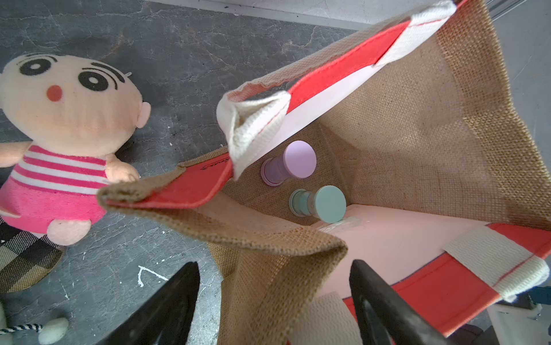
Q1. For a straight-on approach to the pink plush doll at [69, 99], what lateral and vertical repositioning does the gripper need first? Roughly is fine.
A1. left by 8 in, up by 2 in

Q2. What's the move from fingertips to the canvas bag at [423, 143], per gripper axis? Roughly is fine.
A2. right by 6 in, up by 1 in, forward by 5 in

Q3. find the forward offset of the pink plush doll from the fingertips along the approach axis
Roughly is fine.
A3. 5 in

